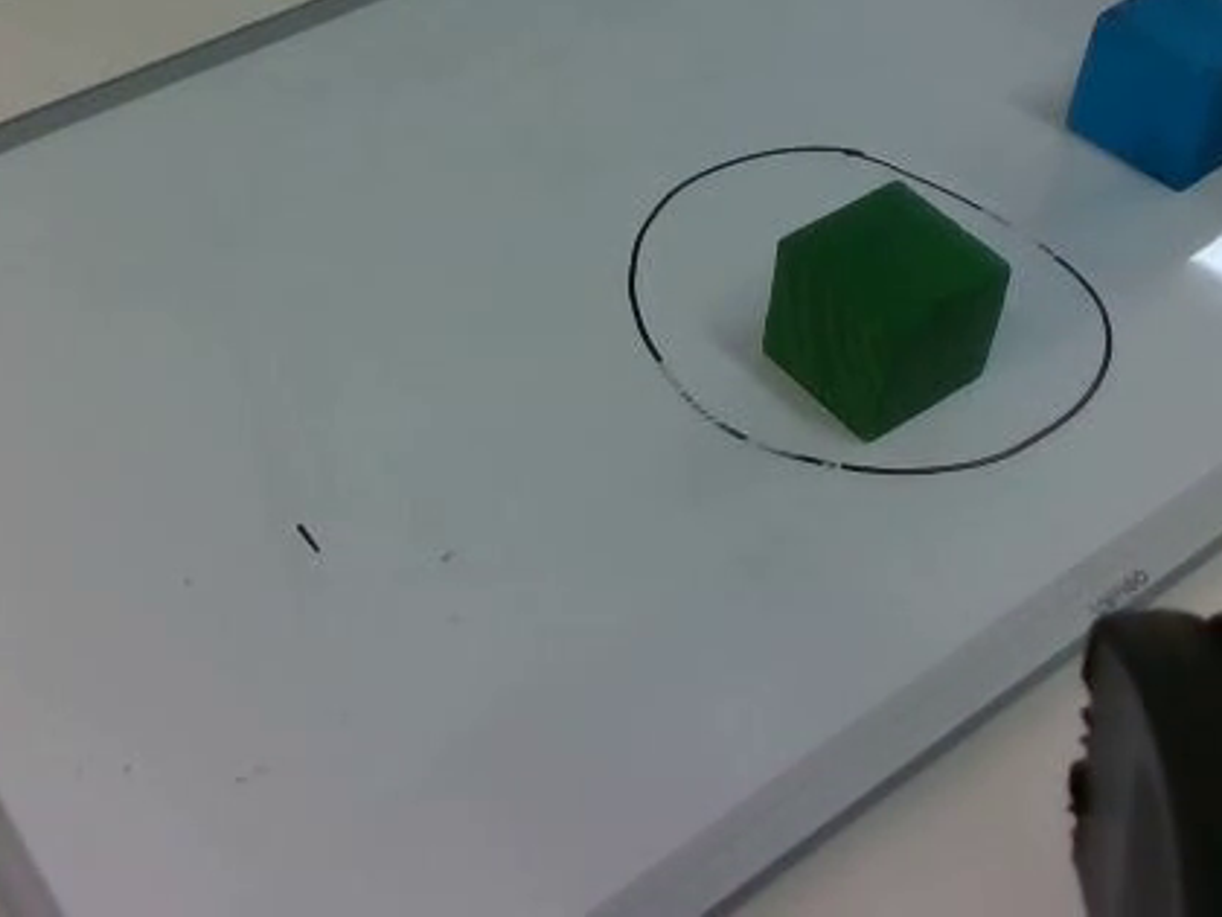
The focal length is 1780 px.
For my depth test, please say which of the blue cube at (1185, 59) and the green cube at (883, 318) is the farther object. The blue cube
